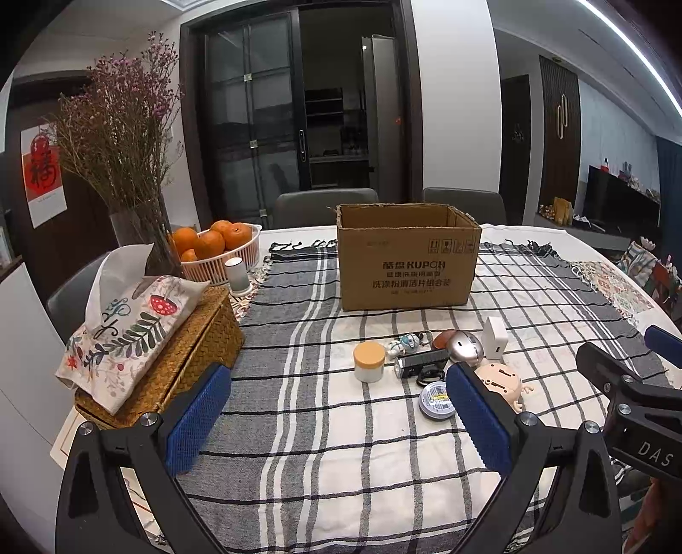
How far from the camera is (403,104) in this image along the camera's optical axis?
1.366m

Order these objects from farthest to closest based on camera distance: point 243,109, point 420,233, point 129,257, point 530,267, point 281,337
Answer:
point 243,109, point 530,267, point 281,337, point 420,233, point 129,257

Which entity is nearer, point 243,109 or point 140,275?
point 140,275

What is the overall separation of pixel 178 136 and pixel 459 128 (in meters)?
1.860

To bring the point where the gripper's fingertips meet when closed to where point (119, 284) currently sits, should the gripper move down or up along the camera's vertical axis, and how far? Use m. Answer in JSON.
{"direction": "up", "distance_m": 0.041}

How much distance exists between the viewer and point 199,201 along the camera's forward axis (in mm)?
1605

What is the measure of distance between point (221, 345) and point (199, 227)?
1.692 meters

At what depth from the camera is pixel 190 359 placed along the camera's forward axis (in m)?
0.251

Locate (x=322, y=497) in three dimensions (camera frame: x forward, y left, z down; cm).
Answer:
(19.6, 1.5, 20.3)

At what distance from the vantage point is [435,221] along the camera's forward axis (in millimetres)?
497

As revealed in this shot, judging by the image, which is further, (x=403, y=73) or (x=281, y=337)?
(x=403, y=73)

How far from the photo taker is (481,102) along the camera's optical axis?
3.874 ft

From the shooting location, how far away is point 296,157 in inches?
61.24

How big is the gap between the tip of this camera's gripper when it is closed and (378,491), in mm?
181

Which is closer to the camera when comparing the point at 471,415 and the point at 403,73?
the point at 471,415

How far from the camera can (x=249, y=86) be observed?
1.262 meters

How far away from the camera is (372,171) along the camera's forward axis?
1.715 m

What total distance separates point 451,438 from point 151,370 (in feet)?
1.113

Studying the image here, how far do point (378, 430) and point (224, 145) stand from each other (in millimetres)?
1871

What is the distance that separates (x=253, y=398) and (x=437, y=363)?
0.798 feet

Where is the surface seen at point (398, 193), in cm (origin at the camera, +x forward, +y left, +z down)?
(177.8, -44.1, -69.7)

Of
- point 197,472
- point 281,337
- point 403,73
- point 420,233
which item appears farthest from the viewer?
point 403,73

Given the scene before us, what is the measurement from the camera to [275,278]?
22.32 inches

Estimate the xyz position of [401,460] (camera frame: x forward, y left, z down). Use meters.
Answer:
(0.226, -0.066, 0.178)

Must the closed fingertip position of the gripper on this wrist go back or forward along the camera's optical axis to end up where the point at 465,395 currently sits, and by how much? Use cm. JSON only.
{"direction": "back", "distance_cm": 4.2}

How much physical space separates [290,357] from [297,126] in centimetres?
156.0

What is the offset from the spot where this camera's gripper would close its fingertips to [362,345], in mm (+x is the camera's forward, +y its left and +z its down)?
(196, -31, 36)
